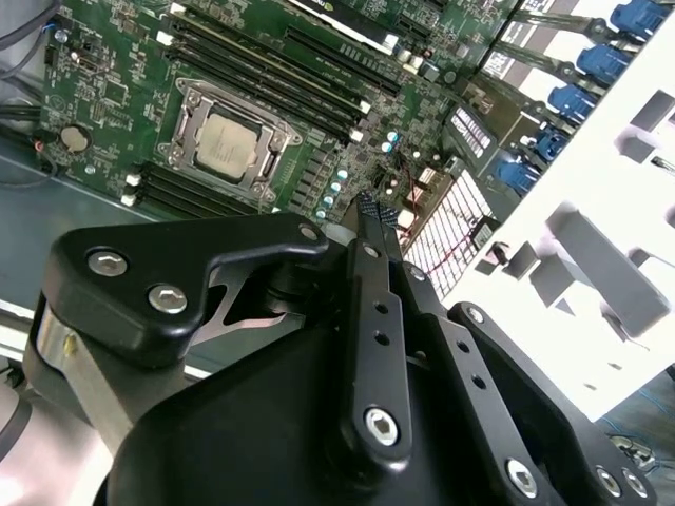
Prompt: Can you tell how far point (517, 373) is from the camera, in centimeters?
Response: ~9.9 centimeters

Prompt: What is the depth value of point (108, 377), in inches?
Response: ~2.6 inches

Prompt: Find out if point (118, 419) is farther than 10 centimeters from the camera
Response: no

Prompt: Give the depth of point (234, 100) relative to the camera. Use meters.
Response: ~0.313 meters

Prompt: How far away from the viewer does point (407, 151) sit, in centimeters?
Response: ~33.0 centimeters

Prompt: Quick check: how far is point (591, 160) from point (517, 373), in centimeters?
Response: ~12.4 centimeters

